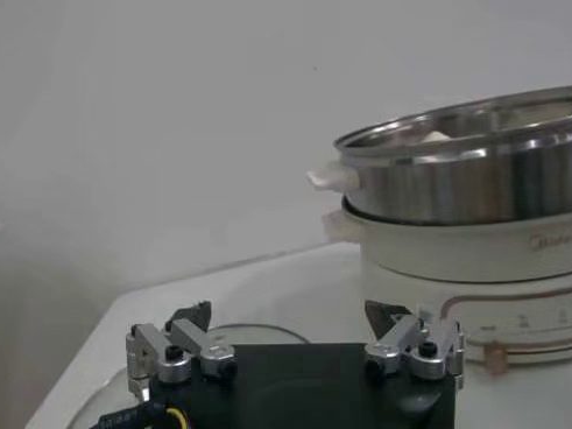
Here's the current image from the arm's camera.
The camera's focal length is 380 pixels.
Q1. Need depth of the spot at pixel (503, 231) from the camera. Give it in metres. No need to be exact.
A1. I'd estimate 0.31 m.

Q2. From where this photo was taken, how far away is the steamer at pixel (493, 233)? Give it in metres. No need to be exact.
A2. Close to 0.32 m.

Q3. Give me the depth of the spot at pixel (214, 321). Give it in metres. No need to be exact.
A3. It's roughly 0.56 m from the lens.

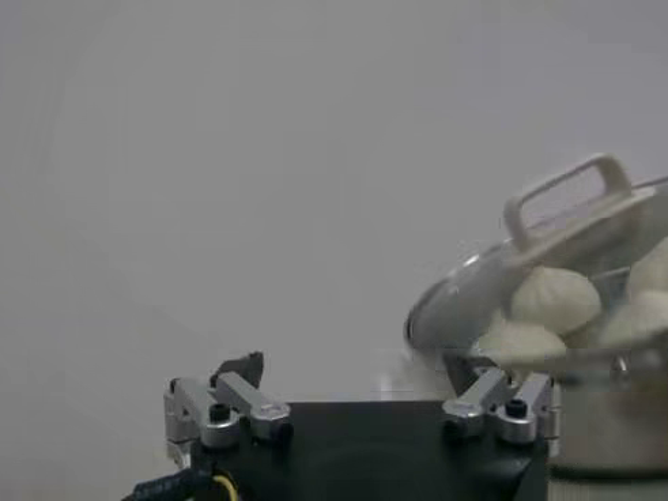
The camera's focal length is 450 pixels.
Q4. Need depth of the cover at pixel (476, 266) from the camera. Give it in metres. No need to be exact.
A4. I'd estimate 0.43 m.

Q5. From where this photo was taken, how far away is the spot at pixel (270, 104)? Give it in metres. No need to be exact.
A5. Close to 0.59 m.

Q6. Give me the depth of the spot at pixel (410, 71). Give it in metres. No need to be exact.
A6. It's roughly 0.60 m from the lens.

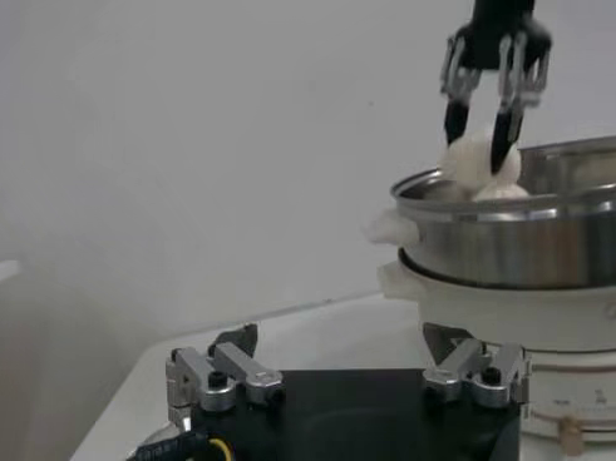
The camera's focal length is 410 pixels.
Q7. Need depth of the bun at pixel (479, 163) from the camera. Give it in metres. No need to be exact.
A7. I'd estimate 0.38 m.

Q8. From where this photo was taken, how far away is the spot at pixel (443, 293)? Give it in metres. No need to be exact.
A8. Close to 0.36 m.

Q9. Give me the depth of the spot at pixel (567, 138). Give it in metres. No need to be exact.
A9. It's roughly 0.70 m from the lens.

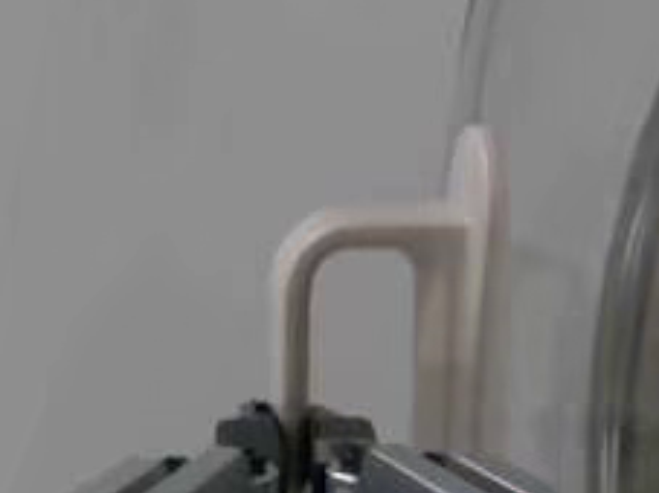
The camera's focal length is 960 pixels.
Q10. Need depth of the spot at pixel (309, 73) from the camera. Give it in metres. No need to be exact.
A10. I'd estimate 0.51 m.

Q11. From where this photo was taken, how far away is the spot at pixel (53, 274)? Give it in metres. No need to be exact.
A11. Close to 0.51 m.

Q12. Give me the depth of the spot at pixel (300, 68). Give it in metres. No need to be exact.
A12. It's roughly 0.51 m from the lens.

